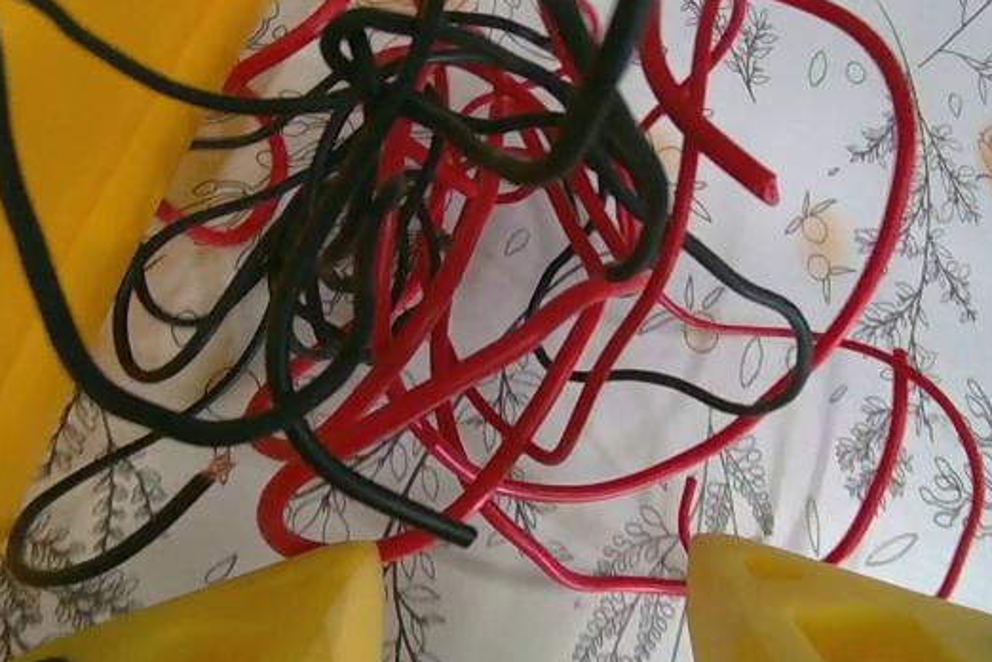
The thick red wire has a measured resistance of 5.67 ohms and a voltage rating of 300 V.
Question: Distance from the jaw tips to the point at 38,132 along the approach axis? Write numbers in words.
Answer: two centimetres

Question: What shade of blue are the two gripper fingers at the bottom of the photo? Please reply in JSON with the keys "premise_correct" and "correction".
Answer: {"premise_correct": false, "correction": "The gripper fingers are yellow, not blue."}

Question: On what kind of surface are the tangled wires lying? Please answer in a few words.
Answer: A white surface with botanical drawings

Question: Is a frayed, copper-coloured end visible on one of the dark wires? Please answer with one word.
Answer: Yes

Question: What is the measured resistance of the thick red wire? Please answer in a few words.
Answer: 5.67 ohms

